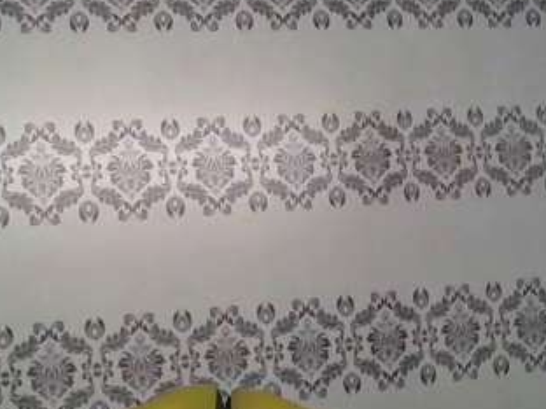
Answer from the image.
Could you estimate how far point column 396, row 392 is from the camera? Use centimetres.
I'd say 51.3 cm.
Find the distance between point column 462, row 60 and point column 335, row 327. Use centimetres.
~22.9 cm
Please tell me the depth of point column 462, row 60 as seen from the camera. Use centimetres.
54.3 cm, roughly.
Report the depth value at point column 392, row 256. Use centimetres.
That's 51.9 cm.
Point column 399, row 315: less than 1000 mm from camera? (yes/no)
yes
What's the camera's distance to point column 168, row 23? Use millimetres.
The depth is 486 mm.
